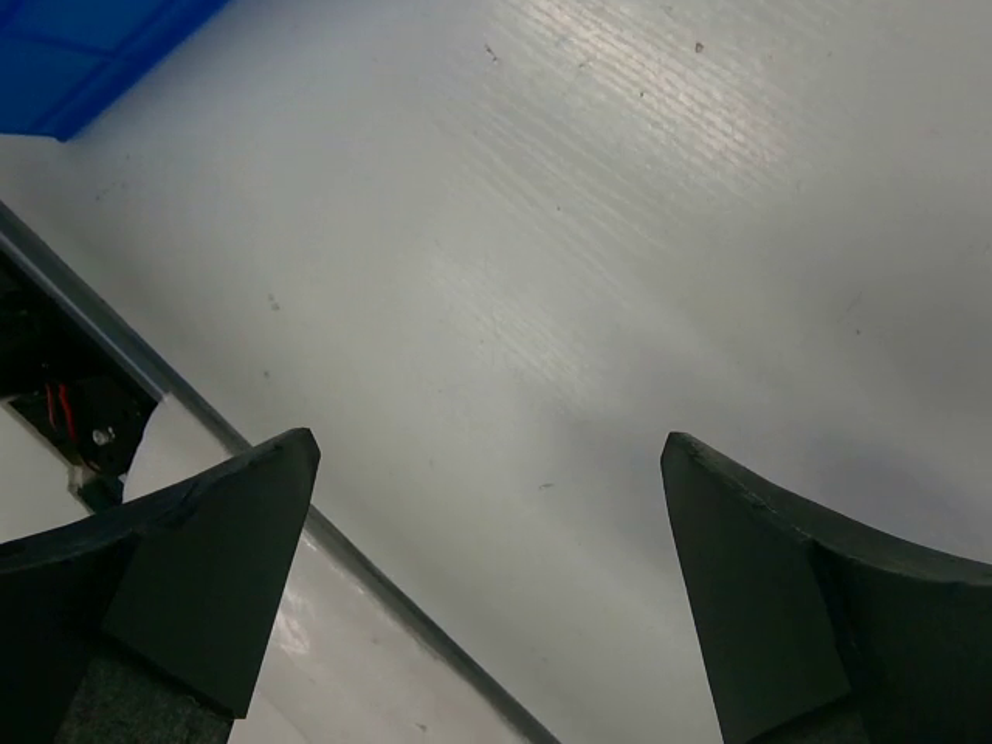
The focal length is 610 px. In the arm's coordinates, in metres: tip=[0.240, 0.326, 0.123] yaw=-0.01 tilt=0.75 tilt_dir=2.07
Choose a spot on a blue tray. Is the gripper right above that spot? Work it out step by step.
Blue tray: at (73, 55)
Where the gripper would land: (607, 360)
Error right in the picture ≈ -0.234 m
Error up in the picture ≈ 0.127 m
Picture right, in the arm's axes = (cos(yaw), sin(yaw)) = (cos(-0.01), sin(-0.01)) = (1.000, -0.010)
Picture up, in the arm's axes = (-sin(yaw), cos(yaw)) = (0.010, 1.000)
Move = error right × picture right + error up × picture up = -0.234 × (1.000, -0.010) + 0.127 × (0.010, 1.000) = (-0.233, 0.129) m
Target = tip + move = (0.240, 0.326) + (-0.233, 0.129) = (0.007, 0.455) m
Distance to move = √((-0.233)² + 0.129²) = 0.266 m
Lined up (within 0.02 m)? 0.266 ≥ 0.02, so no
